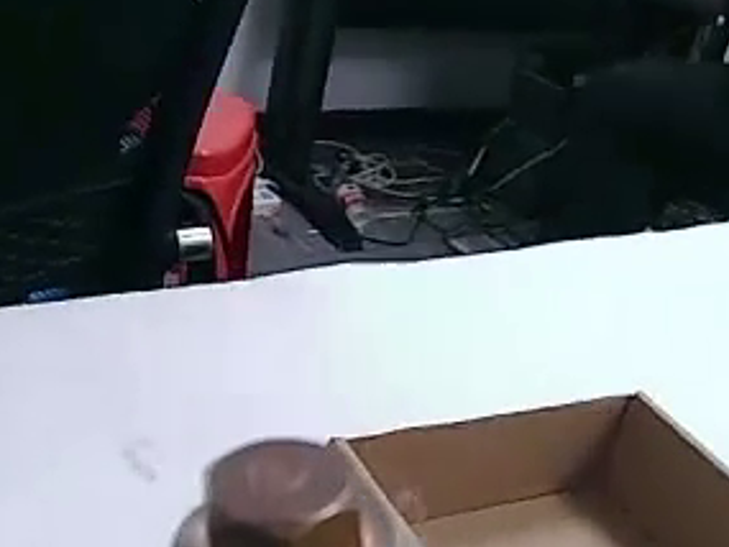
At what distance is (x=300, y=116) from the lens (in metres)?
2.568

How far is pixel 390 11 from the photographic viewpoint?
2703mm

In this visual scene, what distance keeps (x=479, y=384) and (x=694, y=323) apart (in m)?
0.206

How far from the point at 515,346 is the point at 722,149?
1.090m

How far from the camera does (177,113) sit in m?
0.968

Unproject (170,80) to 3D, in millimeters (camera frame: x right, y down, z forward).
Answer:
(-158, -156, 952)

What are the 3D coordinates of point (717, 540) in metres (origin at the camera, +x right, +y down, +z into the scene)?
(0.164, 0.124, 0.531)

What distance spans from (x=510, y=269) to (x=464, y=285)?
50 millimetres

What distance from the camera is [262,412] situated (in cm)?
61.4

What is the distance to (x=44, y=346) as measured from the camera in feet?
2.105

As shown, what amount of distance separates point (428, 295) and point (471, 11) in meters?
2.128

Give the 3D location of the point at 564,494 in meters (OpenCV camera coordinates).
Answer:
(0.104, 0.115, 0.594)

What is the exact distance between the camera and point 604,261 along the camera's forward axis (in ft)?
2.852

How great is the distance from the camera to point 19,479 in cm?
53.9

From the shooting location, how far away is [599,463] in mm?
590

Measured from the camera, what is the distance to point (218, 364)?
2.143 feet

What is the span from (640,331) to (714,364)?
53 millimetres
